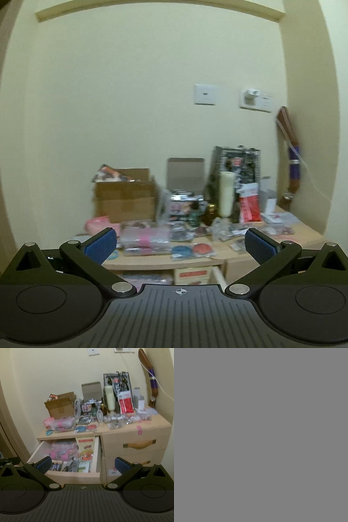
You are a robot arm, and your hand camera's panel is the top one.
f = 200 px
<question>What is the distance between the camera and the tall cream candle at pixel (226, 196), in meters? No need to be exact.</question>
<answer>0.68 meters</answer>
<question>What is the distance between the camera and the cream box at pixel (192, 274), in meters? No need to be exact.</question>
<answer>0.50 meters</answer>
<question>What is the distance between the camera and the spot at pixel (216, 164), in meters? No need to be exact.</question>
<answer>0.75 meters</answer>
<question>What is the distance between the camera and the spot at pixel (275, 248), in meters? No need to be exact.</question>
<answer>0.09 meters</answer>
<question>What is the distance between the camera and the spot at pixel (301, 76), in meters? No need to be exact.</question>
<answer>0.67 meters</answer>
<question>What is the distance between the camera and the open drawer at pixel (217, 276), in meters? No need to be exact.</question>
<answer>0.47 meters</answer>
